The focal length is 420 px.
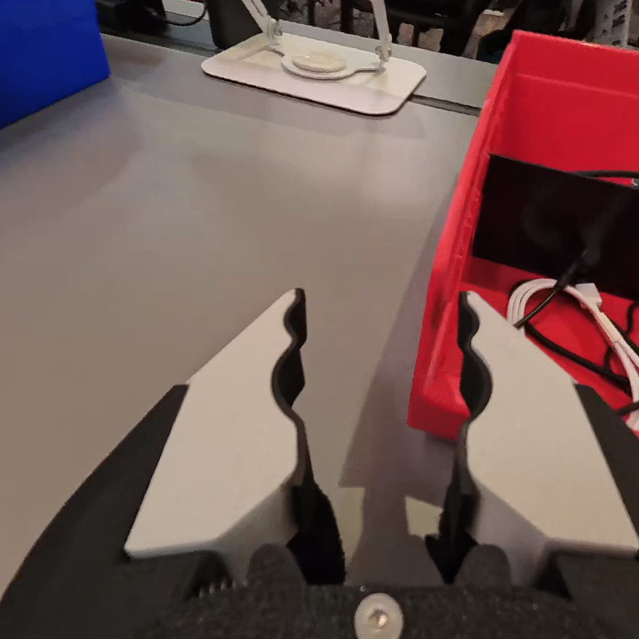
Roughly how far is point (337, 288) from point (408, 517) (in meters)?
0.14

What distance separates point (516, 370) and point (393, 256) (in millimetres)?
204

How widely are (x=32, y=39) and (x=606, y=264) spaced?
478 millimetres

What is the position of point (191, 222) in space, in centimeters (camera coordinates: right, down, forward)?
(-8.4, -6.6, 31.2)

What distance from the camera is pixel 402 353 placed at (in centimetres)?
22.9

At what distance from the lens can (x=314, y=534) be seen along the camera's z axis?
0.17 m

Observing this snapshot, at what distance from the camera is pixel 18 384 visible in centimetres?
22.7

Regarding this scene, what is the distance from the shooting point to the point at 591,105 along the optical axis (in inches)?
11.49

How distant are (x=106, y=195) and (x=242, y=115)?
0.531 feet

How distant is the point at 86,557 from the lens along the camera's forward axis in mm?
65

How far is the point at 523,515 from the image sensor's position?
0.06 metres

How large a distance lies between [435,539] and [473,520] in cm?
11.5

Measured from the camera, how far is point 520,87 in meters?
0.30

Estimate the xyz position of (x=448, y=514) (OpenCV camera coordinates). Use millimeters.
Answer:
(57, 85, 170)

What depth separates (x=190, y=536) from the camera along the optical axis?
6.5 cm

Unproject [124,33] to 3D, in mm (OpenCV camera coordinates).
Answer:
(-225, -343, 565)

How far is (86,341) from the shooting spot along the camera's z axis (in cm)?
24.4
